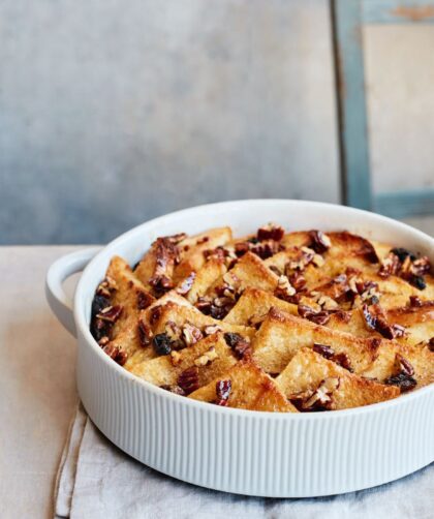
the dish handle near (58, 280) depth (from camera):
84.9cm
